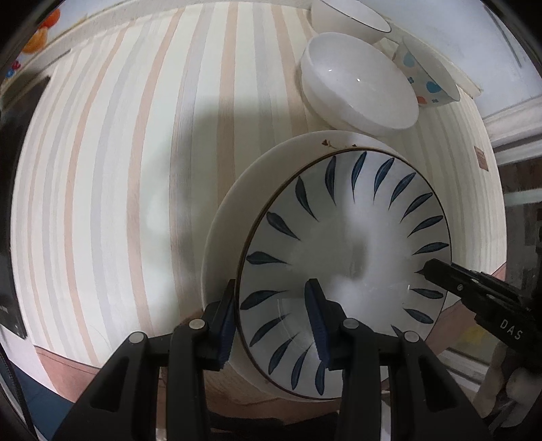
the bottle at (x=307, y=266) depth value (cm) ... no bottle in view
